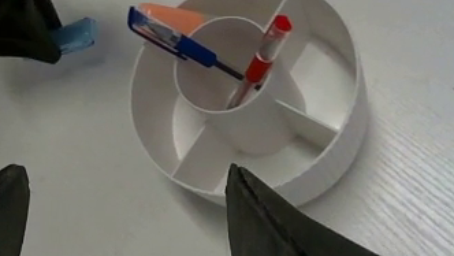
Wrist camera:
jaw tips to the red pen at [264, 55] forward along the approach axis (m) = 0.129
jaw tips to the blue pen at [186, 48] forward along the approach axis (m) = 0.156
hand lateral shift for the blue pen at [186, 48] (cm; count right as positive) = +2.8
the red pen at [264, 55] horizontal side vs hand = right
